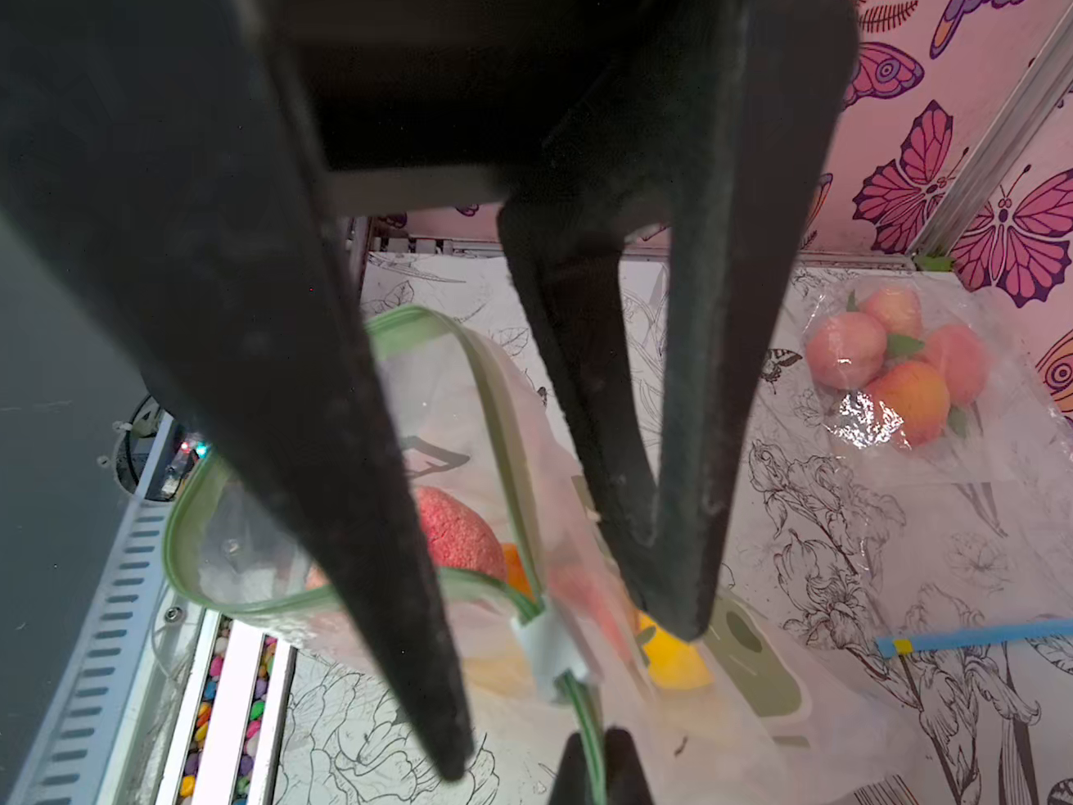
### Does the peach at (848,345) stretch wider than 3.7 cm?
yes

